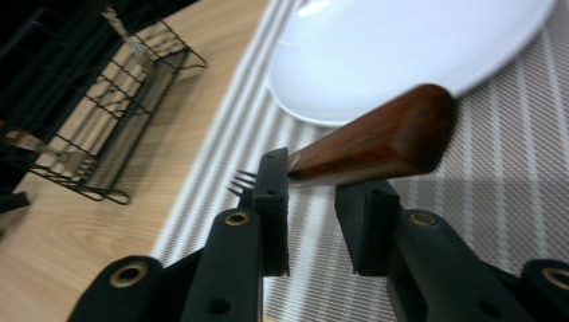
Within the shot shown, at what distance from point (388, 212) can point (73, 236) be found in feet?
1.244

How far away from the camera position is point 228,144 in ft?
0.887

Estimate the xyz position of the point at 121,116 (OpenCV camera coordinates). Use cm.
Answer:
(-25.0, -7.1, 44.7)

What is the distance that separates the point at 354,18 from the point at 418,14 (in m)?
0.057

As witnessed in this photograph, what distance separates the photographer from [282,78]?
25.6cm

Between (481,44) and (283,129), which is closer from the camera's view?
(481,44)

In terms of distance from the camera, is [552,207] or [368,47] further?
[368,47]

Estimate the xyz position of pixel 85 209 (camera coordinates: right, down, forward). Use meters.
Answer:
(-0.241, 0.059, 0.352)

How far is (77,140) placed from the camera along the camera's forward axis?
0.511 m

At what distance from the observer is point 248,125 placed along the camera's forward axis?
269mm

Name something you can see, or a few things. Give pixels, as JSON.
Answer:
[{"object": "handle", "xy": [376, 144]}]

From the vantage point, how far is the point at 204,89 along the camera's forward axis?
1.170ft

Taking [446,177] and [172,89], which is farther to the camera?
[172,89]

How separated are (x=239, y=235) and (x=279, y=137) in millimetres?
175

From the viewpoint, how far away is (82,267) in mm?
288

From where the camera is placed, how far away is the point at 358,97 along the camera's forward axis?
0.689 feet

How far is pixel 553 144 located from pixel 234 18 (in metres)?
0.414

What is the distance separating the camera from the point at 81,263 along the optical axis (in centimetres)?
29.4
